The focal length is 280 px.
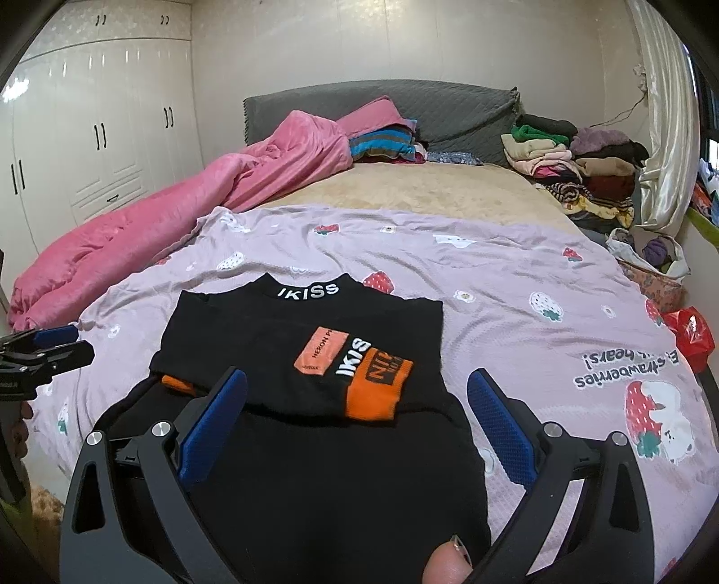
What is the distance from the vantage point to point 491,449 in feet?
0.666

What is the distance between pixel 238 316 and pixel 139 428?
8.36 inches

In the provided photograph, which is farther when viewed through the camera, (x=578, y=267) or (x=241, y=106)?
(x=241, y=106)

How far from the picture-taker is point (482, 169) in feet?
4.600

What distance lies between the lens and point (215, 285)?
1.468 ft

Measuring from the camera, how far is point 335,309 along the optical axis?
37.6cm

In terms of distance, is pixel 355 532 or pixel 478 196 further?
pixel 478 196

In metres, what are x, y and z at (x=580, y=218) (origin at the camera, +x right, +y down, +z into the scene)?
(1.256, -0.433, 1.127)

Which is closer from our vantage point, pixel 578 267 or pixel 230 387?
pixel 230 387

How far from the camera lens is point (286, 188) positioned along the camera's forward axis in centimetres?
102.6

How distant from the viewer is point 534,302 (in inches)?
14.94

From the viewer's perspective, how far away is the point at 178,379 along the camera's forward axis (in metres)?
0.262

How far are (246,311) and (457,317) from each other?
30.0cm

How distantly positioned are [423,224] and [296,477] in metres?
0.572

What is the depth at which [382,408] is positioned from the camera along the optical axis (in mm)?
241

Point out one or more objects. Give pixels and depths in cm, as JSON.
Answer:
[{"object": "lilac strawberry sheet", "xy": [494, 279], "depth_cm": 43.6}, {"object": "grey headboard", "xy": [449, 107], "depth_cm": 153.0}]

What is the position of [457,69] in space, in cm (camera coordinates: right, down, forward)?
(75.9, -171.1, 145.9)

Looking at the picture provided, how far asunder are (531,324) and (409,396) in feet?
0.726
